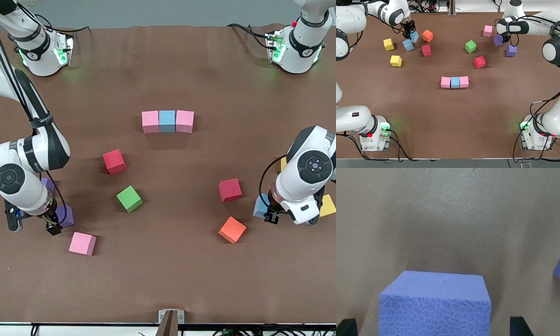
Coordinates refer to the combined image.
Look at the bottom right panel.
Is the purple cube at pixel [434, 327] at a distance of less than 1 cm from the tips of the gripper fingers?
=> no
